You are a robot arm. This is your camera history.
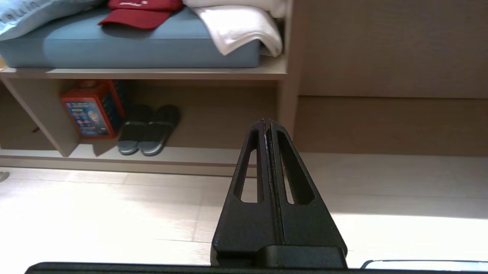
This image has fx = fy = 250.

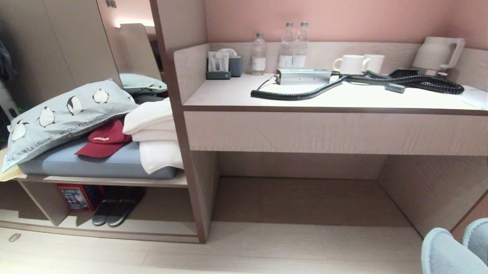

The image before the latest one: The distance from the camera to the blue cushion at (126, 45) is 0.63 m.
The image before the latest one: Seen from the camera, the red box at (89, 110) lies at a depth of 0.90 m.
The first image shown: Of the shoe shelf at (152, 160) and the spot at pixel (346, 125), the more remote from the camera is the spot at pixel (346, 125).
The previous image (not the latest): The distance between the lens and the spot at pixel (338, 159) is 0.97 m.
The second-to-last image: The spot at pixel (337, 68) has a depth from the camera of 1.15 m.
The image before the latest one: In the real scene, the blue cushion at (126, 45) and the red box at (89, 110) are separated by 0.40 m, point to point.
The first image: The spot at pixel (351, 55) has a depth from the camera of 1.11 m.
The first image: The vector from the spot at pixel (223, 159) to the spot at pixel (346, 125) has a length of 0.58 m.
